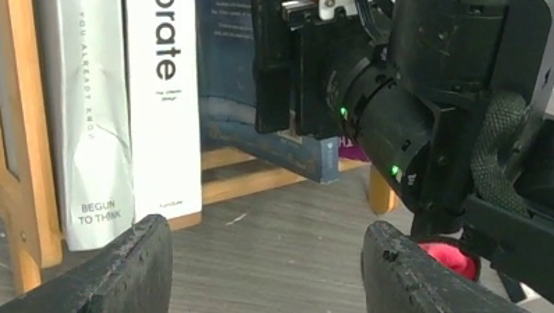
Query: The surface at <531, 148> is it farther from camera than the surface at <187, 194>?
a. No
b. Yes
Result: a.
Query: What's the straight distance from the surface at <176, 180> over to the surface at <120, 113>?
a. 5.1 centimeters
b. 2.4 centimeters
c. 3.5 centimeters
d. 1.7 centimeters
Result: a.
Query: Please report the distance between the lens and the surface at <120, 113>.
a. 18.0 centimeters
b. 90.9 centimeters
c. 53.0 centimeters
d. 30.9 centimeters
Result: d.
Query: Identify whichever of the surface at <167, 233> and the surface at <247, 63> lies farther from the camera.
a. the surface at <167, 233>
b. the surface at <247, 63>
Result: b.
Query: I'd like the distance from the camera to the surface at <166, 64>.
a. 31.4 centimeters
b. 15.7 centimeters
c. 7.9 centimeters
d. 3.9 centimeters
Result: a.
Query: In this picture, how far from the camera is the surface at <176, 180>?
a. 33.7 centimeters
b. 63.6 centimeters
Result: a.
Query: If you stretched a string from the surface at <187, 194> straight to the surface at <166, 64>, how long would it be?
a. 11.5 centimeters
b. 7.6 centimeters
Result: b.
